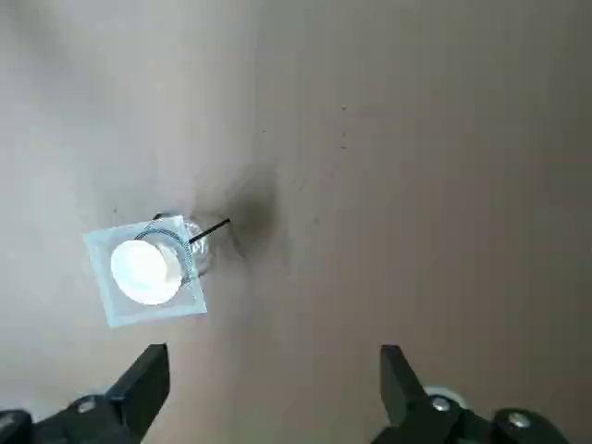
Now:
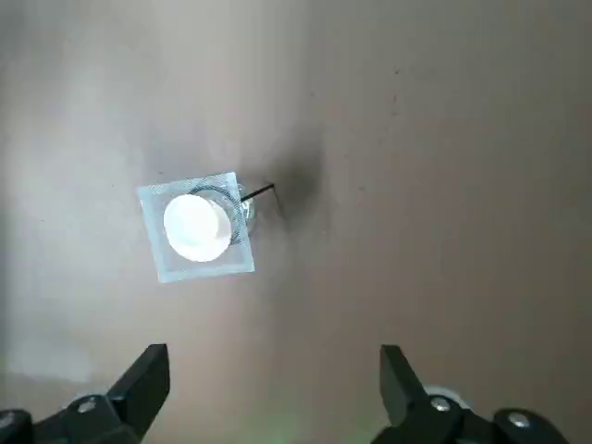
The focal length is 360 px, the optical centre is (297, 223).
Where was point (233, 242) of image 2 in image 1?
[184, 283]
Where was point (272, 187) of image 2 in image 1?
[228, 222]
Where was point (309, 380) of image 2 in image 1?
[273, 412]
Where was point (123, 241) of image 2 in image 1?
[78, 281]
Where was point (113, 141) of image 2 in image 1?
[64, 180]
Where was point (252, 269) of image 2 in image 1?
[203, 310]
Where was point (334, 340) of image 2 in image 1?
[296, 371]
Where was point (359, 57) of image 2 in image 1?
[307, 95]
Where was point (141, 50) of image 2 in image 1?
[90, 89]
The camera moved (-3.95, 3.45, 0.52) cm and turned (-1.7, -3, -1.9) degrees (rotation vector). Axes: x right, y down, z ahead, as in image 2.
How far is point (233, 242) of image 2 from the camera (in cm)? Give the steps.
Match in image 1: (184, 283)
Lens distortion: small
Corrected for the turn = (184, 283) rotated by (1.7, 3, 1.9) degrees = (203, 268)
Disparity in x = 203 − 233 = -30 px
Pixels from centre = 203 − 297 = -94 px
Depth = (focal length × move right − pixels from centre × move ahead) ÷ disparity = (360 × (-3.95) − (-94) × 0.52) ÷ (-30) = (-1422 − (-48.88)) ÷ (-30) = -1373.12 ÷ (-30) = 45.8 cm
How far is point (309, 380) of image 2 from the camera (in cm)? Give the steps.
Match in image 1: (273, 412)
Lens distortion: small
Corrected for the turn = (273, 412) rotated by (1.7, 3, 1.9) degrees = (286, 398)
Disparity in x = 286 − 309 = -23 px
Pixels from centre = 286 − 297 = -11 px
Depth = (focal length × move right − pixels from centre × move ahead) ÷ disparity = (360 × (-3.95) − (-11) × 0.52) ÷ (-23) = (-1422 − (-5.72)) ÷ (-23) = -1416.28 ÷ (-23) = 61.6 cm
